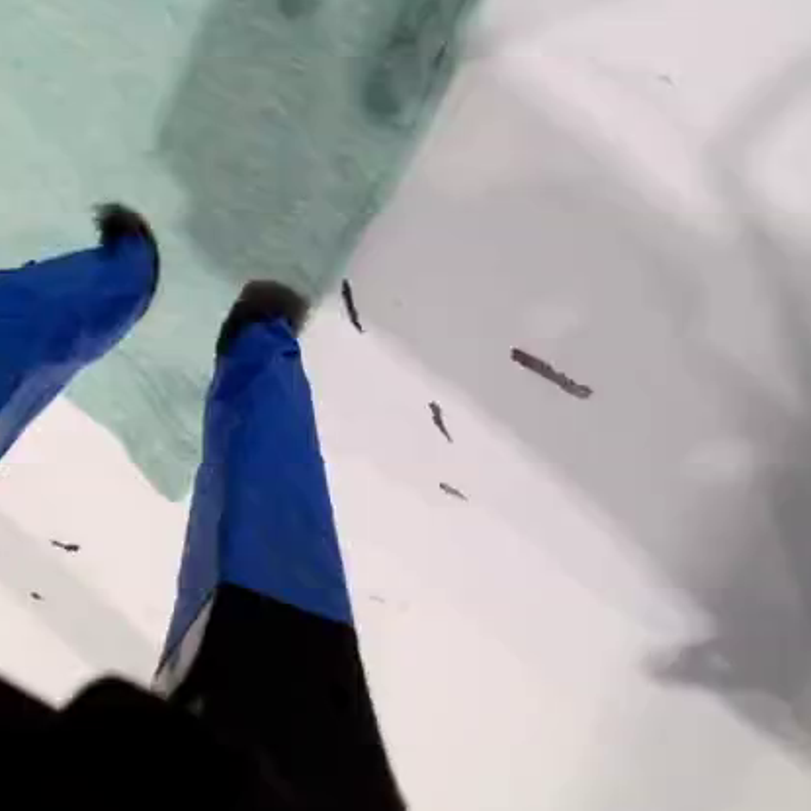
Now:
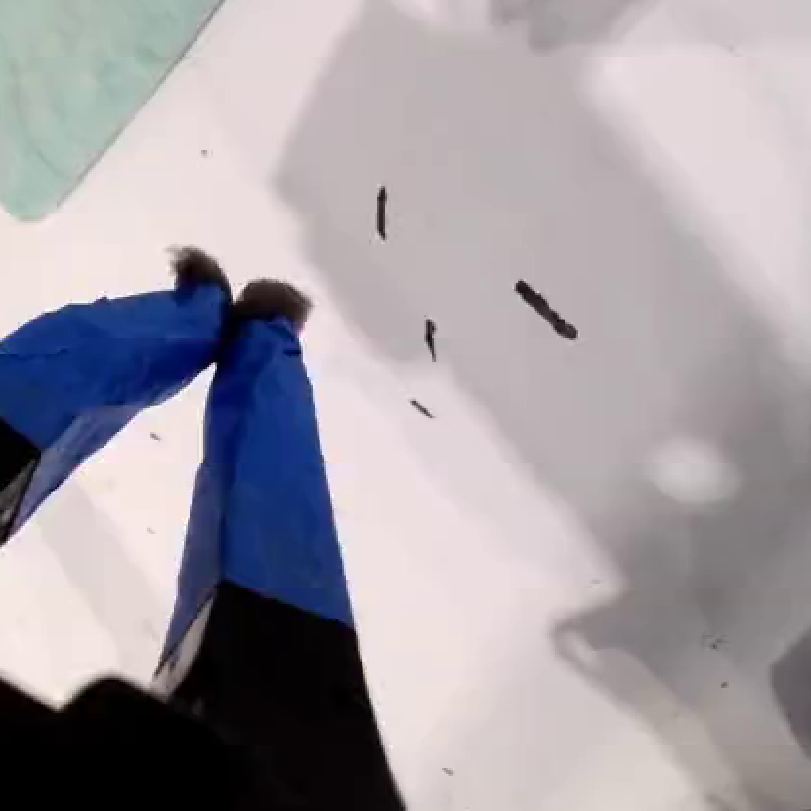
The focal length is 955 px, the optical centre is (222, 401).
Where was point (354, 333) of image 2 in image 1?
[361, 429]
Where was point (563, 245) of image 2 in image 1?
[550, 300]
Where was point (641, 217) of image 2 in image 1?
[623, 256]
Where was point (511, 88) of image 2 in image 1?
[447, 161]
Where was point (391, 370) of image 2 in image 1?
[410, 457]
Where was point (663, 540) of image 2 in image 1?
[746, 567]
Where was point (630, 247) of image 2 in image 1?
[620, 287]
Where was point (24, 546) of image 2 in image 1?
hidden
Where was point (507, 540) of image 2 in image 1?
[582, 599]
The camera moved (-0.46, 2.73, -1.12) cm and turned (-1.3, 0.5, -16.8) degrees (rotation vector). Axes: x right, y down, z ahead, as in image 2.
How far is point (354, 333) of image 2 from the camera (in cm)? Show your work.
Same point in image 1: (361, 429)
Lens distortion: small
With the camera's turn undone = (361, 429) rotated by (1.3, -0.5, 16.8) degrees = (342, 445)
Disparity in y = 445 - 333 = 112 px
Pixels from centre = 445 - 401 = 44 px
Depth = (focal length * move down - pixels from centre * move ahead) / disparity = (955 * 2.73 - 44 * (-1.12)) / 112 = (2607.15 - (-49.28)) / 112 = 2656.43 / 112 = 23.7 cm
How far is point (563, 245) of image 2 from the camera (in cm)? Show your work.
Same point in image 1: (550, 300)
Lens distortion: small
With the camera's turn undone = (550, 300) rotated by (1.3, -0.5, 16.8) degrees = (560, 377)
Disparity in y = 377 - 245 = 132 px
Pixels from centre = 377 - 401 = -24 px
Depth = (focal length * move down - pixels from centre * move ahead) / disparity = (955 * 2.73 - (-24) * (-1.12)) / 132 = (2607.15 - 26.88) / 132 = 2580.27 / 132 = 19.5 cm
